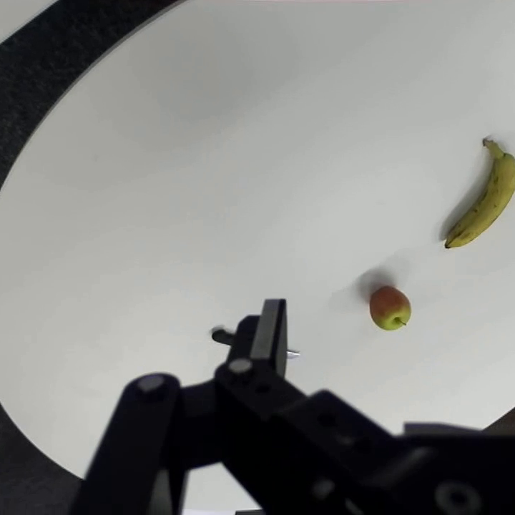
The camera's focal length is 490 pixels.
Edge to edge, how wide is the apple? Reply in plain English.
About 6.6 cm across.
How far away from the viewer does the banana sit? Reply in plain English.
Roughly 76.7 cm.
